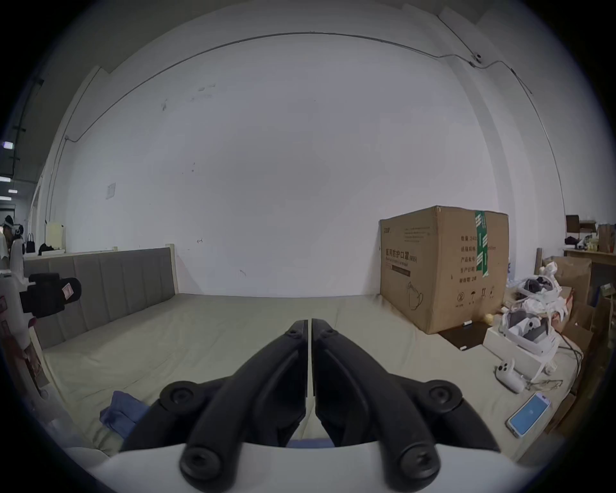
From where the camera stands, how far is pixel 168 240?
46.51 inches

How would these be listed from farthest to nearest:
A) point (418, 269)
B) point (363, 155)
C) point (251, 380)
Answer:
point (363, 155) > point (418, 269) > point (251, 380)

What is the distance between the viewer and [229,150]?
3.769 feet

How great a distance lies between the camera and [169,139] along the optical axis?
3.766 ft

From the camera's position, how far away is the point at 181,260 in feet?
3.890

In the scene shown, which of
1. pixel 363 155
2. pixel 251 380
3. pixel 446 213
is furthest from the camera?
pixel 363 155

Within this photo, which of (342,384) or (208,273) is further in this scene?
(208,273)

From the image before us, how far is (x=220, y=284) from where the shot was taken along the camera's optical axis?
3.901 feet

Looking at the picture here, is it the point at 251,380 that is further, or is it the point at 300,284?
the point at 300,284

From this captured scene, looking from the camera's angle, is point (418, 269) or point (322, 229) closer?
point (418, 269)

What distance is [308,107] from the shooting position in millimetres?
1128

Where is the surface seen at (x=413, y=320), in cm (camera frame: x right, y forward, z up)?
(47.9, 69.8, -33.4)

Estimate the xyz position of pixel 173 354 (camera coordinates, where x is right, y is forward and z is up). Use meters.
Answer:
(-0.459, 0.439, -0.368)

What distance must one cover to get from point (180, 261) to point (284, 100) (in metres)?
1.498

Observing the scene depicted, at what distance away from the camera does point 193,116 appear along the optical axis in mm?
1137

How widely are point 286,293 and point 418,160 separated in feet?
4.534

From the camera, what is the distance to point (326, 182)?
1.155 m

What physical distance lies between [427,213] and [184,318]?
1.204m

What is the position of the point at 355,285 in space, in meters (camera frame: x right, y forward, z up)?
(0.319, 1.182, -0.260)

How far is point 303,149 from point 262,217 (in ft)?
1.798

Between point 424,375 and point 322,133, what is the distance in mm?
1423

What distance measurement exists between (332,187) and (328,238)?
34.4 centimetres

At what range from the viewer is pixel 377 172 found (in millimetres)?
1142
